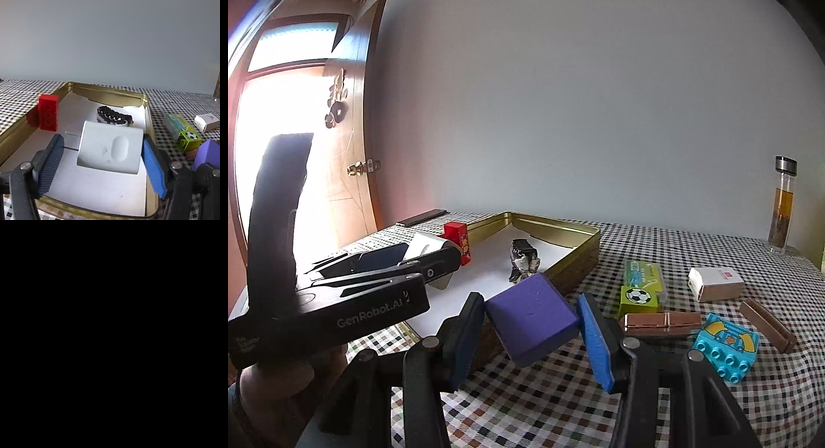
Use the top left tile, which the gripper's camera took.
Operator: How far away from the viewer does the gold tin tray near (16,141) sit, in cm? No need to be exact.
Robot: 18cm
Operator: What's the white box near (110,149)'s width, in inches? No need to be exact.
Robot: 2in
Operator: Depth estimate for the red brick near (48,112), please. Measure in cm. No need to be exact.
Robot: 23cm
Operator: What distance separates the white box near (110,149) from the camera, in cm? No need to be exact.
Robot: 10cm
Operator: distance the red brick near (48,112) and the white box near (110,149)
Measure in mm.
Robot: 158mm
